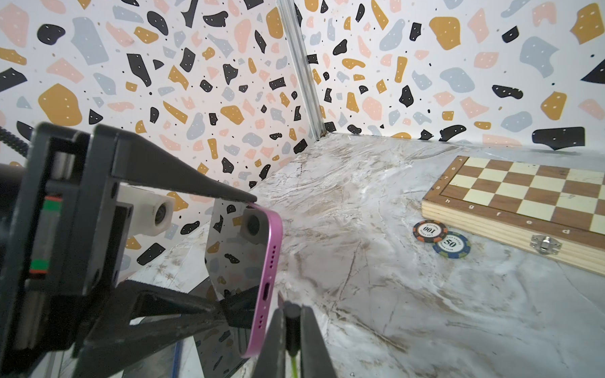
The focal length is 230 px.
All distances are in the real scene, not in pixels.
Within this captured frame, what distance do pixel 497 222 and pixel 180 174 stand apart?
32.1cm

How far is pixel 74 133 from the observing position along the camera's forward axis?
90 mm

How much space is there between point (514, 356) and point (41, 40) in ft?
2.399

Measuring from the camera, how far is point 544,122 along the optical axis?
1.261 ft

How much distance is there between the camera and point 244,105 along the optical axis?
0.602 m

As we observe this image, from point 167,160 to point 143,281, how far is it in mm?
418

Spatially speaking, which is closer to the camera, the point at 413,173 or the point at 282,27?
the point at 413,173

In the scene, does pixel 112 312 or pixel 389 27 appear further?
pixel 389 27

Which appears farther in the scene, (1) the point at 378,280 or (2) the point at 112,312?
(1) the point at 378,280

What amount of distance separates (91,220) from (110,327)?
55 millimetres

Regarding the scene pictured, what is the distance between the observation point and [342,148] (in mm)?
591

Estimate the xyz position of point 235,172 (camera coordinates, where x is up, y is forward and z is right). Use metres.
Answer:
(0.044, 0.621, -0.187)

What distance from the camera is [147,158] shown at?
0.103 m

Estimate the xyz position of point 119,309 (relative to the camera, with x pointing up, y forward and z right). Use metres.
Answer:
(-0.064, 0.125, -0.104)

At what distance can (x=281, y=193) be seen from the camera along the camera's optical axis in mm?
507

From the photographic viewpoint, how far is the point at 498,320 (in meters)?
0.215

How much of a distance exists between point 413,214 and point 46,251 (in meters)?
0.372

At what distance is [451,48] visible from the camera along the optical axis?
420mm

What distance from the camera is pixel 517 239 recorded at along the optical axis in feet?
0.841

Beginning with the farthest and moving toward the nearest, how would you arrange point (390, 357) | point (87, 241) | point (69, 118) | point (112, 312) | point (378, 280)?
point (69, 118), point (378, 280), point (390, 357), point (112, 312), point (87, 241)

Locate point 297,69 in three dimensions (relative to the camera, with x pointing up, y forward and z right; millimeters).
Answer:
(327, 668, -15)

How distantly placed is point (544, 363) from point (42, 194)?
336 mm

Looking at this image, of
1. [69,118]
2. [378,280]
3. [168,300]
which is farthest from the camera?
[69,118]
